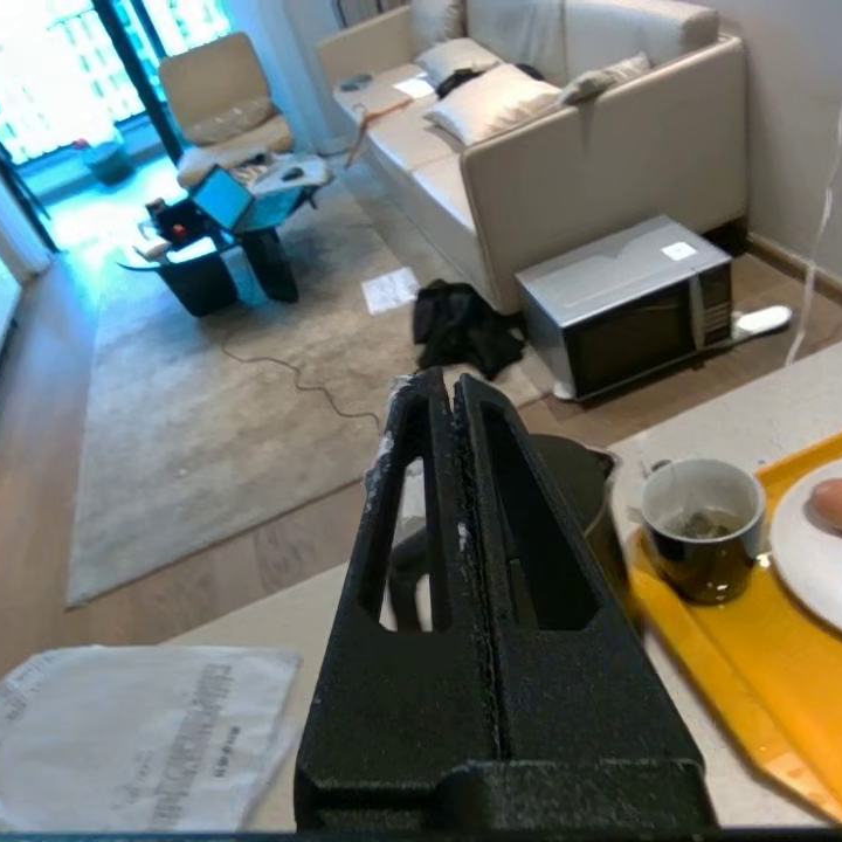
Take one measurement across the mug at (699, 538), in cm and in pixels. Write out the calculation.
Physical span ~ 11.4 cm
Opposite edges: (694, 601), (707, 460)
Span in the image = sqrt((707 - 694)**2 + (601 - 460)**2) = 142 px
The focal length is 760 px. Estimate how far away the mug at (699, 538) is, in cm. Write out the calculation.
Distance = focal length * physical span / span in the image = 760 * 11.4 / 142 = 61.0 cm
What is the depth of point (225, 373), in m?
2.93
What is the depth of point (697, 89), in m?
1.99
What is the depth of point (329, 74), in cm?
374.2
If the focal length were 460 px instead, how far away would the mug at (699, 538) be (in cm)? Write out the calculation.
Distance = focal length * physical span / span in the image = 460 * 11.4 / 142 = 36.9 cm
